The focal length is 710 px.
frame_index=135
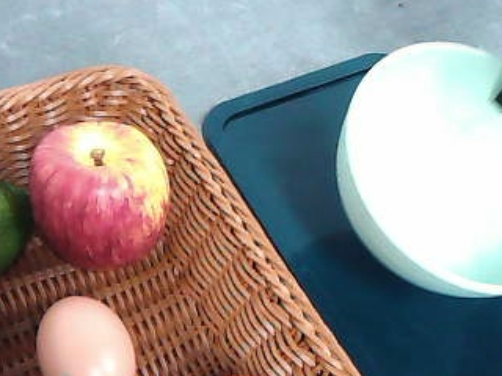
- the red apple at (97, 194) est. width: 6.8 cm
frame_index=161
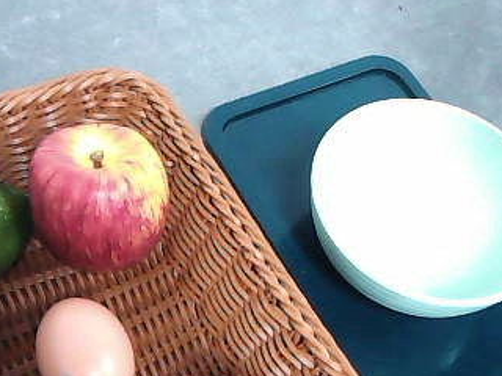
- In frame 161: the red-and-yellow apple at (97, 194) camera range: 33.9 cm
